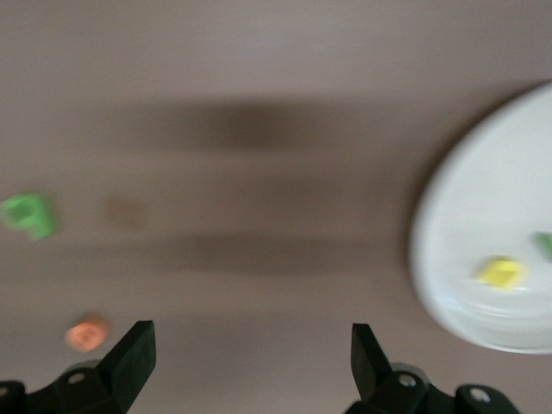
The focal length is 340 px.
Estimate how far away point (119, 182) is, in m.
0.231
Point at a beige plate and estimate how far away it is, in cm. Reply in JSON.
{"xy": [484, 216], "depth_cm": 23.1}
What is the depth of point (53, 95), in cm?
21.0
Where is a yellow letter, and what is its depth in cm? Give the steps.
Position in the image: (503, 272)
Endpoints: (497, 287), (507, 257)
Size in pixels = √((507 − 497)² + (287 − 257)²) = 32 px
Real size ≈ 2.4 cm
Distance from the camera = focal length × real size ÷ size in pixels = 340 × 2.4 ÷ 32 = 25.5 cm
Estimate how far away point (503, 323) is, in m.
0.254
